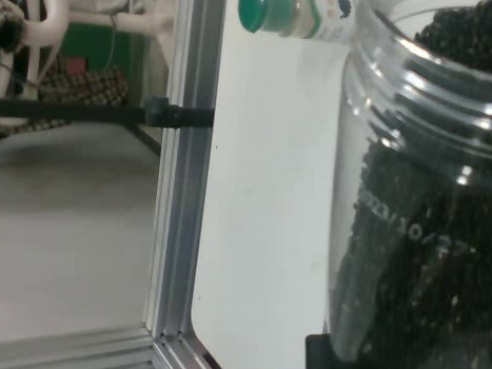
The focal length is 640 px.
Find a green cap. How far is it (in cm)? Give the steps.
Position in the image: (279, 18)
Edges: (239, 14), (294, 14)
Size in the image = 294 − 239 = 55 px
True size ≈ 3.8 cm
Depth = focal length × true size ÷ size in the image = 640 × 3.8 ÷ 55 = 44.2 cm
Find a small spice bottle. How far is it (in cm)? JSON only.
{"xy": [323, 18], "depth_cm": 45.5}
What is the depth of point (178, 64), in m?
0.908
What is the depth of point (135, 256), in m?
1.493
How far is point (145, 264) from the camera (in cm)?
147.5
